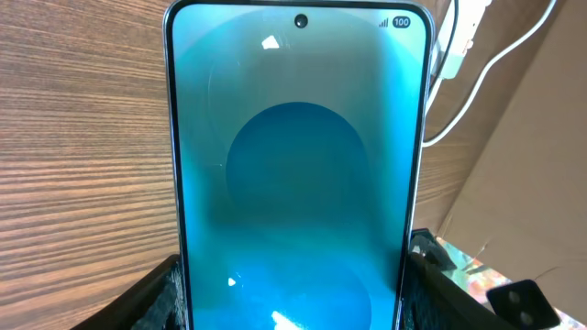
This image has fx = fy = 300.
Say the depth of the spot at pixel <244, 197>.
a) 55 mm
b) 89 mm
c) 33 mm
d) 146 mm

b

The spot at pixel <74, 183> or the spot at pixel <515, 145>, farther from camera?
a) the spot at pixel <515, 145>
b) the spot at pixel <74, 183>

a

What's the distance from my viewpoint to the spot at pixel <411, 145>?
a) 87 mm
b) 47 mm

a

